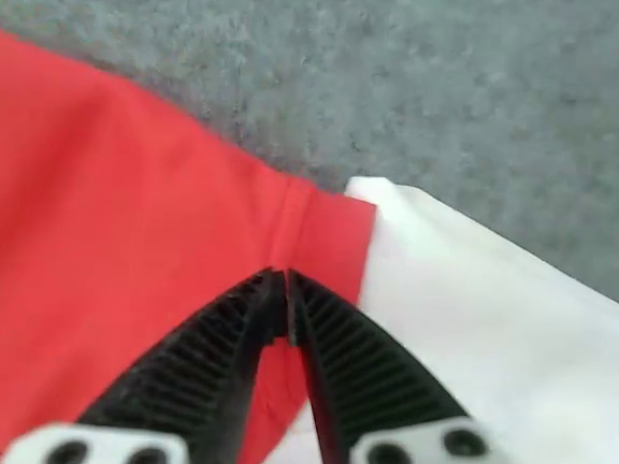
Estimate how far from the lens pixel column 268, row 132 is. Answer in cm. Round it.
16cm

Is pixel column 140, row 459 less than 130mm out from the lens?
yes

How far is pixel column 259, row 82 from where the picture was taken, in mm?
153mm

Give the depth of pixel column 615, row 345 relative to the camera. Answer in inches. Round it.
7in

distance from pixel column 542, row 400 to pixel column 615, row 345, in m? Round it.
0.03m

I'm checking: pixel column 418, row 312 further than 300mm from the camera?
no

